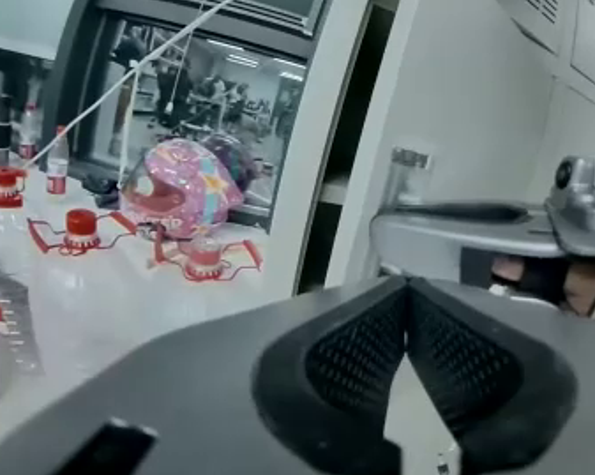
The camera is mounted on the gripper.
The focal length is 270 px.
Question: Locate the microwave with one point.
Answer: No microwave in view, so I can't say.

Question: Please tell me the depth of the pink helmet as seen from the camera.
Answer: About 73.4 cm.

Question: Distance of the surface at (454, 203) from the lens?
Answer: About 15.8 cm.

